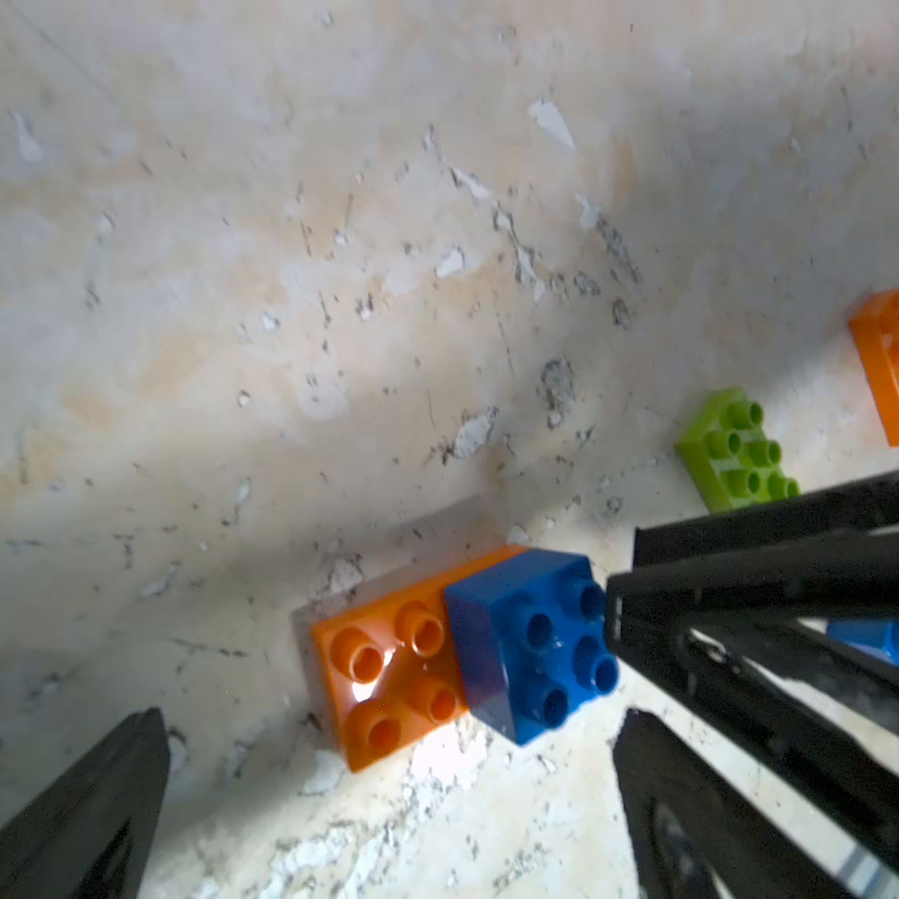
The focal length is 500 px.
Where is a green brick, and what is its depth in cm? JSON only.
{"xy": [726, 447], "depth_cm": 17.0}
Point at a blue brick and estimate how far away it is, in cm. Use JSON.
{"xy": [526, 613], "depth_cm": 10.7}
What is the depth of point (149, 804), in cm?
8.8
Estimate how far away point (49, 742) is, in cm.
10.0
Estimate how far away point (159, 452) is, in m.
0.112
